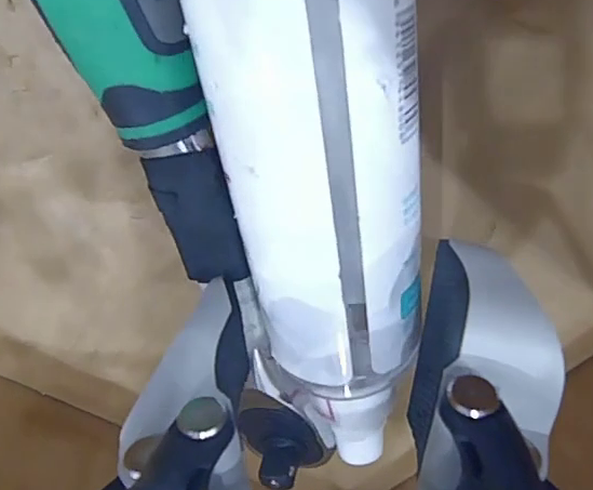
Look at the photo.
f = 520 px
Q: Kindly provide the distance between pixel <113, 63> and the white plastic tube located at <311, 144>. Reply in plain English.
A: It's about 3.5 cm.
Q: Order pixel <167, 254> and the white plastic tube located at <311, 144> by distance to the camera: which is closest? Reply in plain English.
A: Going with the white plastic tube located at <311, 144>.
Q: Which one's nearer, pixel <351, 80> or pixel <9, 84>? Reply in plain English.
A: Pixel <351, 80> is nearer.
